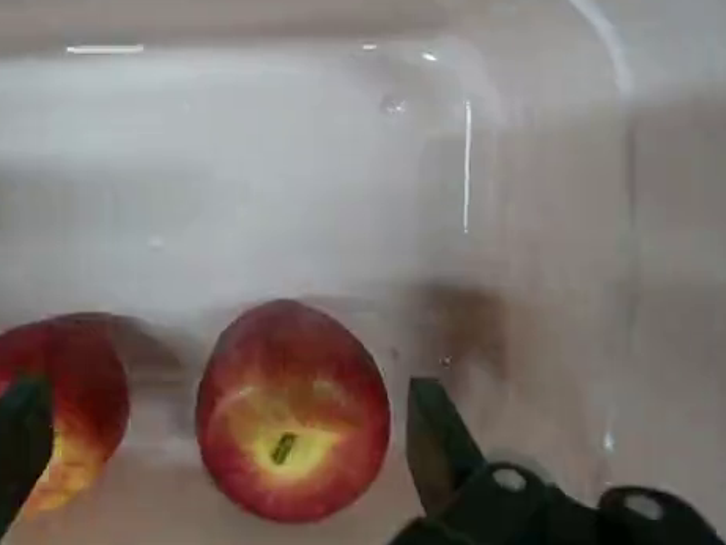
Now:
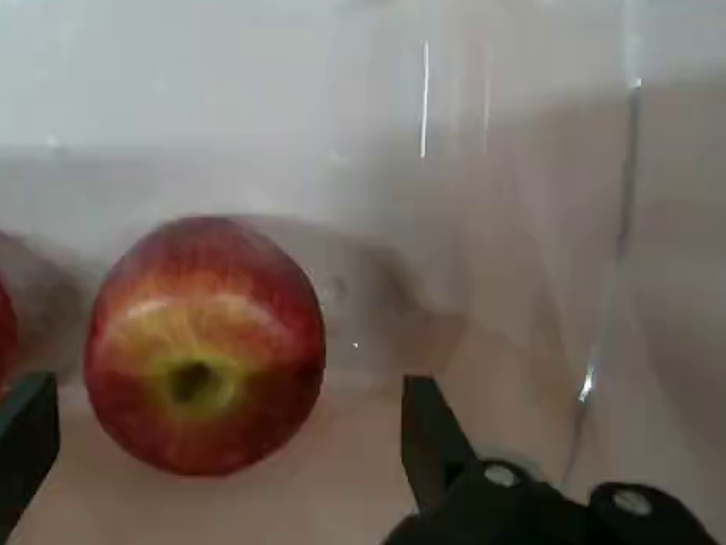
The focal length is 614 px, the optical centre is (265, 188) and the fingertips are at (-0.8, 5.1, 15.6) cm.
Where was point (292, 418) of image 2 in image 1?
[366, 474]
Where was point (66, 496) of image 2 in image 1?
[181, 537]
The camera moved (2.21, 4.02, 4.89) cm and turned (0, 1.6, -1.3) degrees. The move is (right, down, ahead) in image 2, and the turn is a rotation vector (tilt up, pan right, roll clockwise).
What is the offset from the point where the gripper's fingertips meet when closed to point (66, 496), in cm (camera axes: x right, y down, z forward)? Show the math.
Match in image 1: (181, 537)
Lens distortion: small
With the camera's turn undone = (181, 537) rotated by (0, -1.6, 1.3) degrees = (156, 536)
Parallax in x = 156 - 66 = 90 px
Pixels from centre = 156 - 265 = -109 px
Depth = (focal length · move right - pixels from centre · move ahead) / parallax = (614 · 2.21 - (-109) · 4.89) / 90 = (1356.94 - (-533.01)) / 90 = 1889.95 / 90 = 21.0 cm
Right of the camera ≈ -6.9 cm
Down from the camera ≈ 10.7 cm
From the fingertips = (right, down, depth) - fingertips = (-6.9, 10.7, 21.0) - (-0.8, 5.1, 15.6) = (-6.1, 5.6, 5.4) cm
If I closed now, would that point be between the fingertips? no
